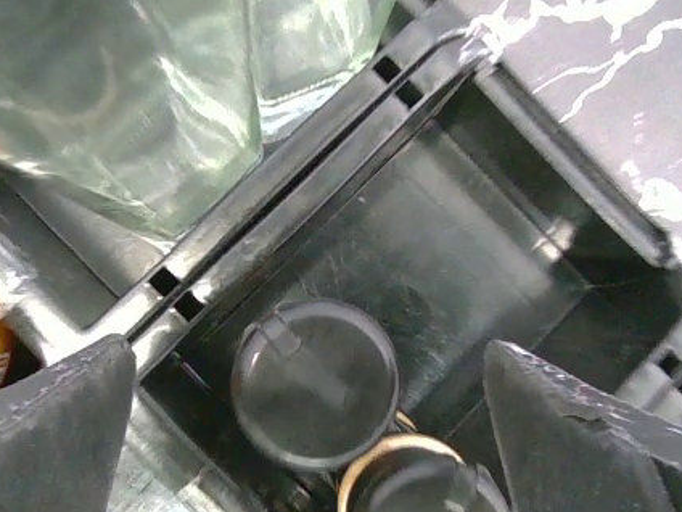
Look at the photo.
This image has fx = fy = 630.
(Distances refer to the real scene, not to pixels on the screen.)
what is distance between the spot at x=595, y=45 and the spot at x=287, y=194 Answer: about 17.3 cm
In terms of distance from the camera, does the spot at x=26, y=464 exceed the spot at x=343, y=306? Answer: no
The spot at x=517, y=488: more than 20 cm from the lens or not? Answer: no
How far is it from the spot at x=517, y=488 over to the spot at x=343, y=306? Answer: about 5.5 cm
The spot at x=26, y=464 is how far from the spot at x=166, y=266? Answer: about 8.6 cm
